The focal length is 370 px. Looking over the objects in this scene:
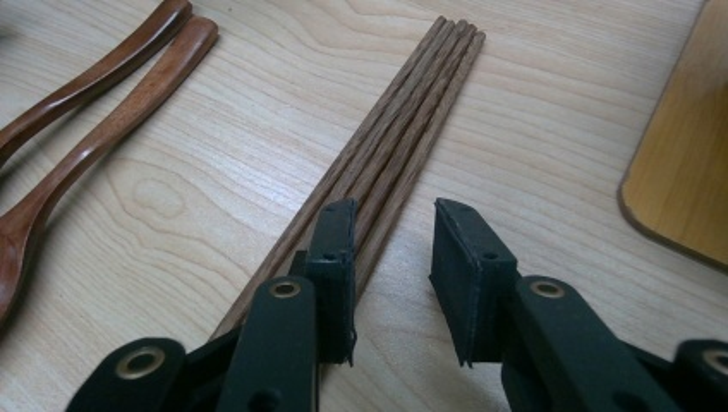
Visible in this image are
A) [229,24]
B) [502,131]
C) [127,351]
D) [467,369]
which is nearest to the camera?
[127,351]

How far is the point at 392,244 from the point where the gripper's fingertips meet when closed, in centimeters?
1.3

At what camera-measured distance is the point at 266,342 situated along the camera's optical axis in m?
0.06

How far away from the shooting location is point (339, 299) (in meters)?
0.07

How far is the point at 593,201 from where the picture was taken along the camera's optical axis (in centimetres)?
12.2

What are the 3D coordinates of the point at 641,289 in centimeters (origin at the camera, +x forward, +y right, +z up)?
(10.9, 8.2, -2.5)

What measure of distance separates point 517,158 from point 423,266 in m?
0.05

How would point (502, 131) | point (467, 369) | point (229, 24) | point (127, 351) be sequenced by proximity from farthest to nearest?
point (229, 24), point (502, 131), point (467, 369), point (127, 351)

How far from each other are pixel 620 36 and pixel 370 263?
13.9 centimetres

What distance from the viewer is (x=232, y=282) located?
12.3 cm

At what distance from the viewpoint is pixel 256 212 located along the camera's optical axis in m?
0.13

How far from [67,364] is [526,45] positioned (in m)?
0.20

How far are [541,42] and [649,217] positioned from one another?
8.3 centimetres

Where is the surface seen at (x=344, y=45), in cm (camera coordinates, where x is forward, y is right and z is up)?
(16.5, -0.8, 7.1)

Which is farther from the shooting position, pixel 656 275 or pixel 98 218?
pixel 98 218

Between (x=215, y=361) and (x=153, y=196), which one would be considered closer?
(x=215, y=361)

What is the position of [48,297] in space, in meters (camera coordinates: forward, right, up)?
(0.128, -0.108, -0.032)

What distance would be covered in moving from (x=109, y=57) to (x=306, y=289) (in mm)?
167

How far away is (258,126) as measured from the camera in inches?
5.92

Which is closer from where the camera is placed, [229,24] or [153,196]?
[153,196]

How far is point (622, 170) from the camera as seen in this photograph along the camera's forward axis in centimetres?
12.6

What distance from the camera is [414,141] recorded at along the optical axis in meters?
0.14

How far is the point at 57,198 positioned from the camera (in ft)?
0.44

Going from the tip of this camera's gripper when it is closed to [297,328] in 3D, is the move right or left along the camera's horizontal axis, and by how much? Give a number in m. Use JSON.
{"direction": "left", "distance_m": 0.019}

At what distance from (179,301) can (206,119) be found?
0.07 metres

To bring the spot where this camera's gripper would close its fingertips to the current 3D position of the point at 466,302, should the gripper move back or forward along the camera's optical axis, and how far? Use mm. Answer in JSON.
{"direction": "back", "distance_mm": 37}

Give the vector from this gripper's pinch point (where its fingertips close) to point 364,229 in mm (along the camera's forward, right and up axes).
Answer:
(10, -8, -1)
